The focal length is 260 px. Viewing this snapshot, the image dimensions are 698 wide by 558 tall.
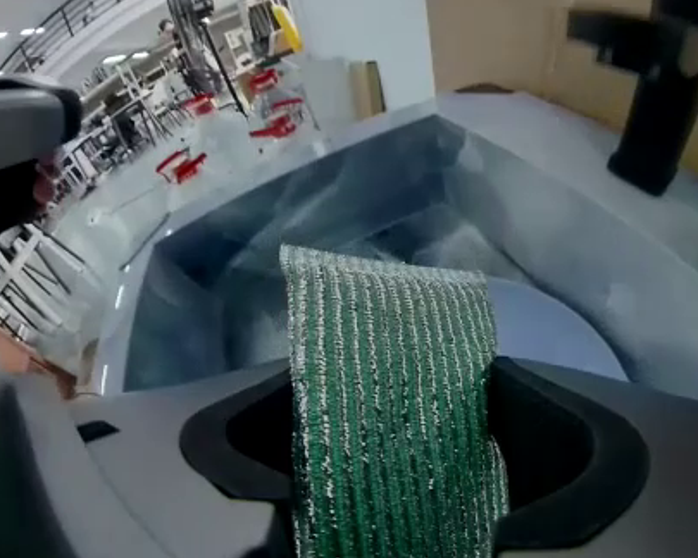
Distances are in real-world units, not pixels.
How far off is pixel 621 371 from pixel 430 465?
0.625ft

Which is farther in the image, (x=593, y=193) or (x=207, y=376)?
(x=207, y=376)

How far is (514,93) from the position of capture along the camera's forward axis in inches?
8.58

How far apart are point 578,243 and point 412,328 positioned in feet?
0.537

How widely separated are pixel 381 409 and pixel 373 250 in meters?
0.256

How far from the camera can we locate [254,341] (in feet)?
0.965

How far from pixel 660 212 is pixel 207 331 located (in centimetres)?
41.4

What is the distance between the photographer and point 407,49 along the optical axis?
0.429 meters

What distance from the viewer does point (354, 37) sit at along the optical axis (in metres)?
0.631

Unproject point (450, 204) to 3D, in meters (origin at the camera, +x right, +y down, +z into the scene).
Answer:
(0.136, -0.101, 0.325)

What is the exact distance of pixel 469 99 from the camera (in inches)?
9.39

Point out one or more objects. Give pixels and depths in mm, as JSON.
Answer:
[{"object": "green scrubber", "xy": [385, 355], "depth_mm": 81}]

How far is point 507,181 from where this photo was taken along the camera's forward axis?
0.623 feet

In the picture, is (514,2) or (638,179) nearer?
(638,179)

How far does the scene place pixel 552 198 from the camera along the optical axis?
5.88 inches

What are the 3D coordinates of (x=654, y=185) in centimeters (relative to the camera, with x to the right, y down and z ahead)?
(19.8, -5.3, 9.0)

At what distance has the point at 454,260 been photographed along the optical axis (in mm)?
276

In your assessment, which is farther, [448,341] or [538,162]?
[538,162]
